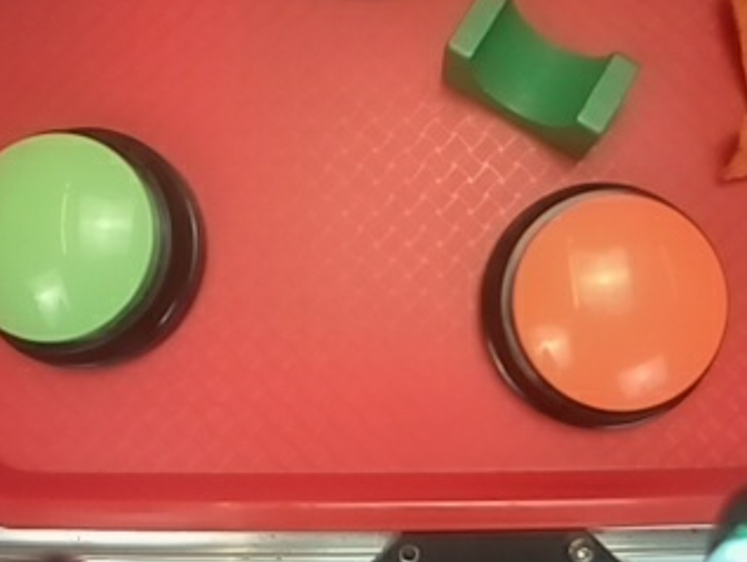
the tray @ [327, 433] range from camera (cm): 28.1
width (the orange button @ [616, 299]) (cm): 7.1
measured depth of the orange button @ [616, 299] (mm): 250
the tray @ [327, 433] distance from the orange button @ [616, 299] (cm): 11.2
